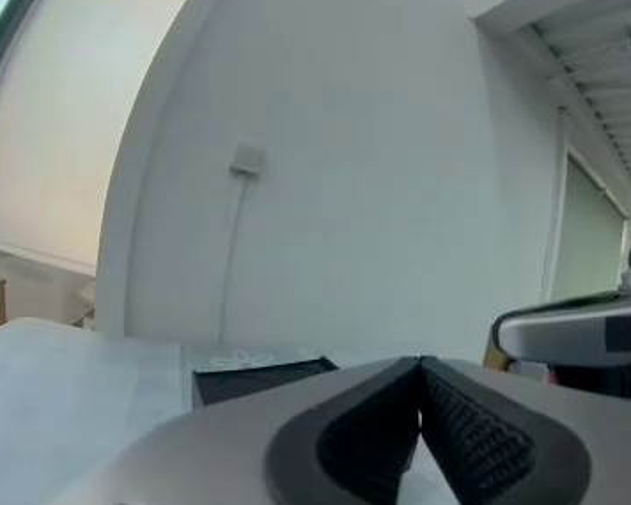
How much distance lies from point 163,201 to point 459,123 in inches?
48.33

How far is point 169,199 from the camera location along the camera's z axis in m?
0.793

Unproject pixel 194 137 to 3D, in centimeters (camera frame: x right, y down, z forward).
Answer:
(-37.9, -33.0, 78.6)

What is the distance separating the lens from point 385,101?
93.1 cm

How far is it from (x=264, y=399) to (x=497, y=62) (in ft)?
5.935

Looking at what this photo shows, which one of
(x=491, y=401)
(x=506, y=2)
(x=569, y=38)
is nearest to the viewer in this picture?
(x=491, y=401)

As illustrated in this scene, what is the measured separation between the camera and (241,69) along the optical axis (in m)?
0.787

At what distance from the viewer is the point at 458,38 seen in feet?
3.200

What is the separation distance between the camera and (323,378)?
9.4 centimetres

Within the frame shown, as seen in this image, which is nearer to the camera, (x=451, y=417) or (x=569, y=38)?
(x=451, y=417)

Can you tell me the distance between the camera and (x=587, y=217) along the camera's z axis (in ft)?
5.877

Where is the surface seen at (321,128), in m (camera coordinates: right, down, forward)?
(0.004, -0.424, 0.883)

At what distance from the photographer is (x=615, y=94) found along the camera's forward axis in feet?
3.213

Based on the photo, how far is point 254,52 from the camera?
30.90 inches

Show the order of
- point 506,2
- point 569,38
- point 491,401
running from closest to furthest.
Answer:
point 491,401 → point 506,2 → point 569,38

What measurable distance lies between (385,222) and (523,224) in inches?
39.86

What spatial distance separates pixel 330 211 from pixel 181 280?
0.517m

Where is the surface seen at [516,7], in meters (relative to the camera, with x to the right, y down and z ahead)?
(0.903, -1.269, 0.766)

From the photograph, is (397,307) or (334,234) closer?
(334,234)

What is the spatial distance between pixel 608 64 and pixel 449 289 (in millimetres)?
1989

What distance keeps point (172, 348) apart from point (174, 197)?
1.347ft

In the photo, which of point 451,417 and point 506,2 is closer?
point 451,417

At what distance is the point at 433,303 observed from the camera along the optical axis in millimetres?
1120
